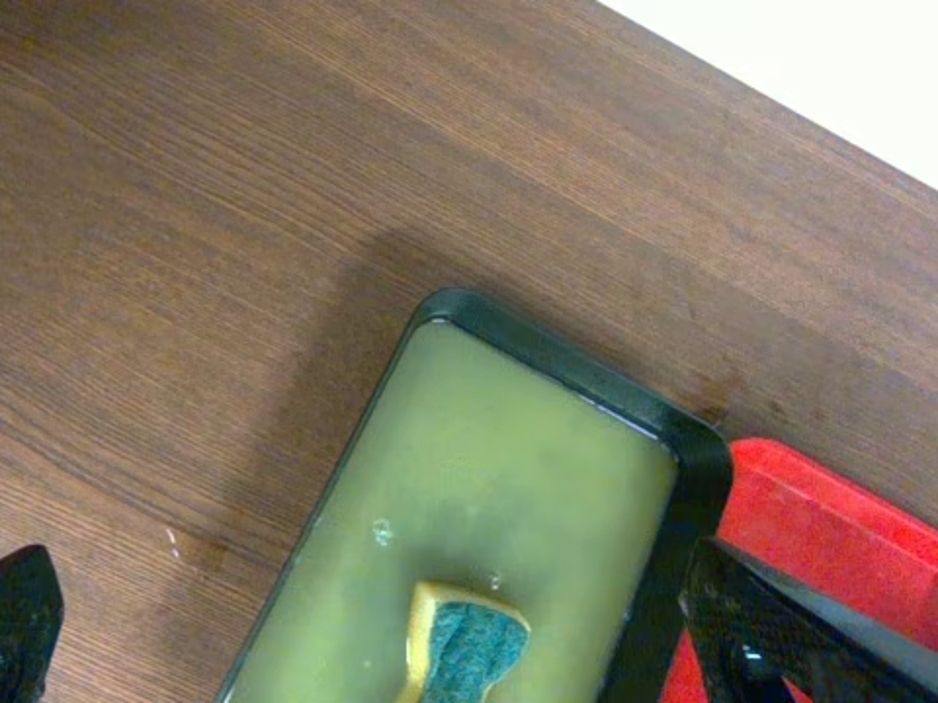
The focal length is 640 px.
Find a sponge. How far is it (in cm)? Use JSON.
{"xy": [468, 631], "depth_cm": 29.8}
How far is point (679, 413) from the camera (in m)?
0.332
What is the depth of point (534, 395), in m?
0.357
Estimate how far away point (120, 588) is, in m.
0.303
